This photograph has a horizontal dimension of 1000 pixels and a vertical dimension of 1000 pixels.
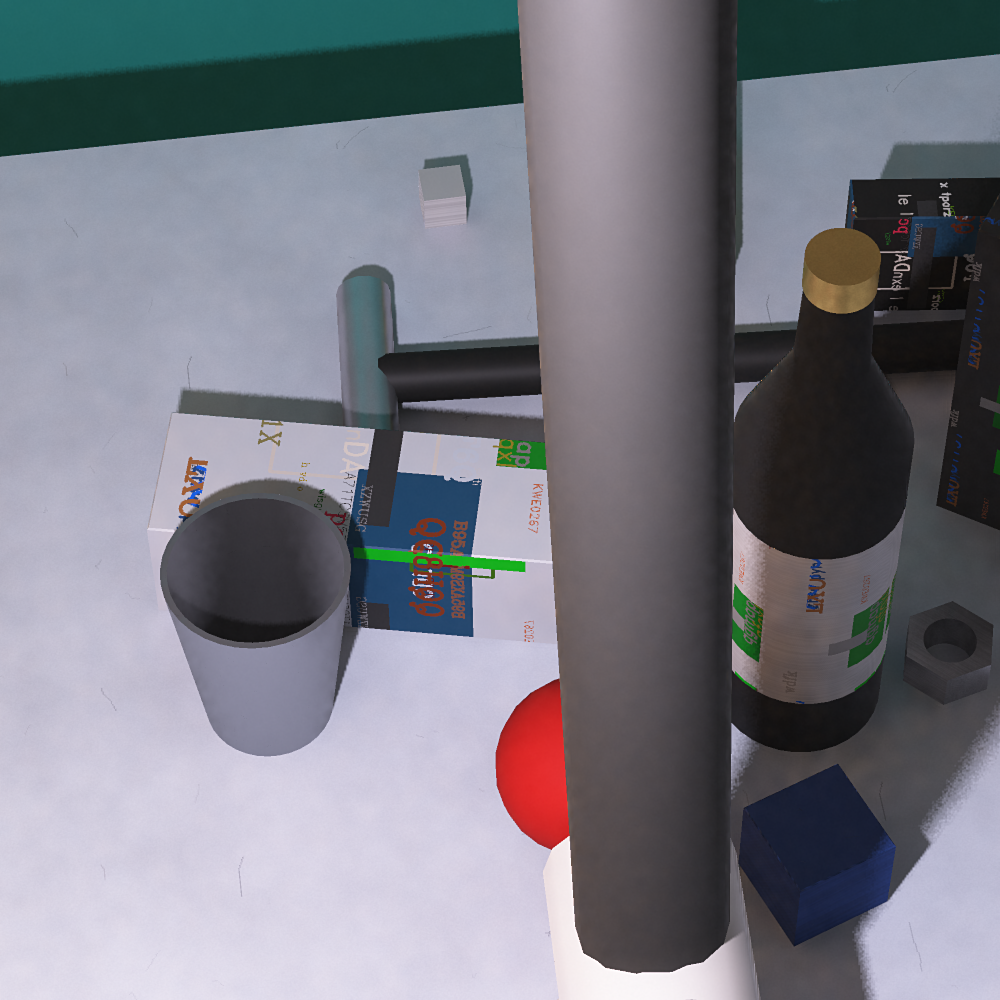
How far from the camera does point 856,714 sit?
1.600 m

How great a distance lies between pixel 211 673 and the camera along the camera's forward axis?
1551 millimetres

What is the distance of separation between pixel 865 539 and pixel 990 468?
18.4cm

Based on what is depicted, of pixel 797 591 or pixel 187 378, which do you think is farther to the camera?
pixel 187 378

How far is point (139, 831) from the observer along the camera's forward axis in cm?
158.7

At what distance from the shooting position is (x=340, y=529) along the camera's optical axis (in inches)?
63.20

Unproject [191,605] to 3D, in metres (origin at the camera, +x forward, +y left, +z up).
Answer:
(1.583, 0.138, -0.047)

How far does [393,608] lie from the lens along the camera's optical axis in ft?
5.367

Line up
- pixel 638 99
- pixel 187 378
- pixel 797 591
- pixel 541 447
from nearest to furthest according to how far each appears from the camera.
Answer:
pixel 638 99, pixel 797 591, pixel 541 447, pixel 187 378

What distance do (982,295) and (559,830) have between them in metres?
0.300

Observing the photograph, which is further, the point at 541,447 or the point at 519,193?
the point at 519,193

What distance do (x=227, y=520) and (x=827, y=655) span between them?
0.272 metres

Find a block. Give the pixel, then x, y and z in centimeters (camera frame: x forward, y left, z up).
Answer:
[816, 854], at (152.1, -13.6, -15.2)

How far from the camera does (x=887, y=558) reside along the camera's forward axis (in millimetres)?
1513

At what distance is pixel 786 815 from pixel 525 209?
410 millimetres

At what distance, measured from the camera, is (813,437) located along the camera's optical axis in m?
1.445

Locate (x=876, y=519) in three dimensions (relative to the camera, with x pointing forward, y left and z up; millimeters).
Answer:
(1477, -157, -8)

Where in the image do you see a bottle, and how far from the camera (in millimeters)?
[818, 514], 1464 millimeters

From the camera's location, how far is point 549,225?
1.019 metres
